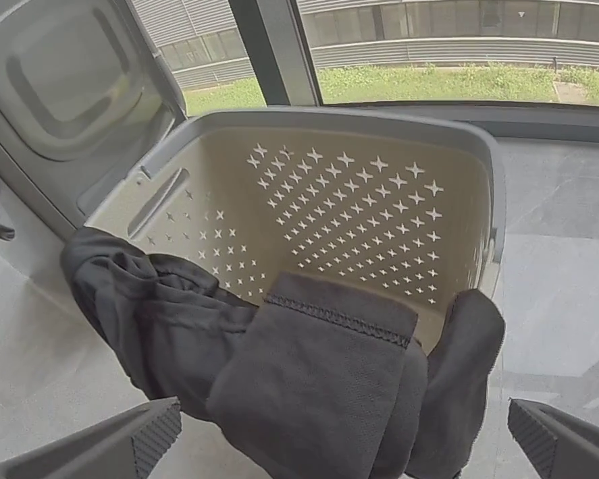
distance from camera to the clothes located at x=294, y=372? Answer in a sentence. The depth of the clothes located at x=294, y=372 is 0.164 m.
Measure the straight-line distance from the spot at pixel x=298, y=94 to the clothes located at x=294, y=372. Answer in a sentence. Between the spot at pixel x=298, y=94 and the clothes located at x=294, y=372, the distance is 0.789 m.
quick q: the spot at pixel x=269, y=128 under 0.6 m from the cam? Reply YES or NO. YES.
Estimate the distance that separates the spot at pixel x=525, y=157 and the spot at pixel x=127, y=321. Answer in a sentence. The distance separating the spot at pixel x=525, y=157 and the spot at pixel x=127, y=321 is roughly 0.836 m.
What's the length of the vector from the spot at pixel x=391, y=198 to the spot at pixel x=269, y=128? Answer in a sentence. The real-world distance between the spot at pixel x=391, y=198 and the spot at pixel x=269, y=128 is approximately 0.169 m.
Find the distance between the spot at pixel x=229, y=227 and the camera. Answer in a sentence. The spot at pixel x=229, y=227 appears at a camera distance of 0.521 m.
The spot at pixel x=298, y=94 or the spot at pixel x=525, y=157: which one is farther away from the camera? Answer in a sentence. Out of the spot at pixel x=298, y=94 and the spot at pixel x=525, y=157, the one further from the camera is the spot at pixel x=298, y=94.
